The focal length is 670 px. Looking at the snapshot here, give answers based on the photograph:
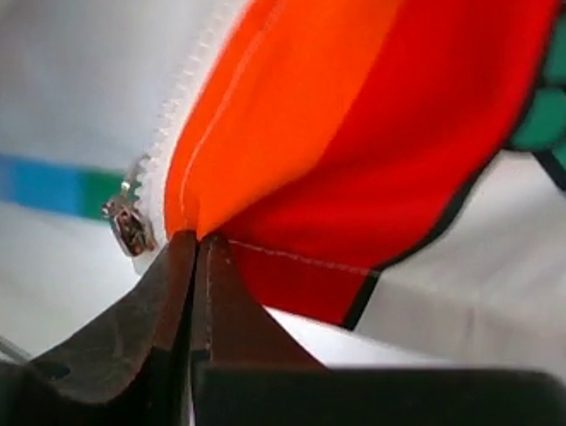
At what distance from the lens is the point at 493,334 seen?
0.223 metres

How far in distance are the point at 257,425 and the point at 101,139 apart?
25.1 cm

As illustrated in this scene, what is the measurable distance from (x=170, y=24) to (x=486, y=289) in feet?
0.488

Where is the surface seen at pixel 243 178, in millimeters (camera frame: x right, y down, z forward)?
(-9, -7, 144)

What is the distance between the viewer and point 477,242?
20.9 centimetres

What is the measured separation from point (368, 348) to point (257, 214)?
0.355 ft

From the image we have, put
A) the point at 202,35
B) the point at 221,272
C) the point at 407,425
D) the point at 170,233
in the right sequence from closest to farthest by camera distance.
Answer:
1. the point at 407,425
2. the point at 221,272
3. the point at 170,233
4. the point at 202,35

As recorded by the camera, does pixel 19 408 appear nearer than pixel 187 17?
Yes

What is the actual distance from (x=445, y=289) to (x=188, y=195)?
0.110 m

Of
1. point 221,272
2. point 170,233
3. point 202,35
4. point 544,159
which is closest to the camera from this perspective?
point 221,272

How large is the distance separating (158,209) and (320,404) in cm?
12.1

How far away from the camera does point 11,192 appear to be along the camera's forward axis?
0.944 ft

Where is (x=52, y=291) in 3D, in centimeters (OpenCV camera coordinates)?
(-10.1, 3.4, 28.8)

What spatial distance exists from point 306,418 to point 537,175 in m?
0.178

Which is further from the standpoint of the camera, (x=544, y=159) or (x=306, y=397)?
(x=544, y=159)

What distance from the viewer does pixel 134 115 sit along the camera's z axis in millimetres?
264

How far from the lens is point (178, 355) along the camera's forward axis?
0.287ft

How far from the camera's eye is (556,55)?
7.09 inches

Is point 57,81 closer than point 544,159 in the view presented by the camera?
No

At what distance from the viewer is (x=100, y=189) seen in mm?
272

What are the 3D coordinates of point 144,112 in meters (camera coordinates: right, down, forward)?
(-0.055, -0.040, 0.262)

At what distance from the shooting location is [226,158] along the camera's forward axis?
143 mm

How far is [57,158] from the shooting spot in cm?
27.8
